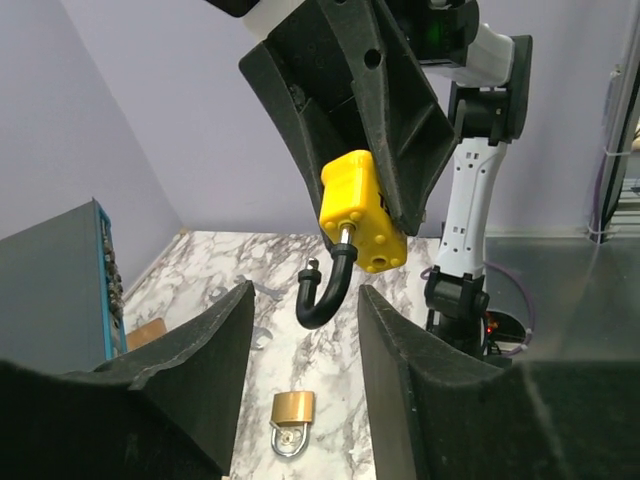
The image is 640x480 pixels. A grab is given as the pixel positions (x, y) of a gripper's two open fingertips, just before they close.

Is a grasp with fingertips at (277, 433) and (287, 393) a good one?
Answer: Yes

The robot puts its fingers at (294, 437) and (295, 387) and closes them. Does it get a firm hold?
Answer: Yes

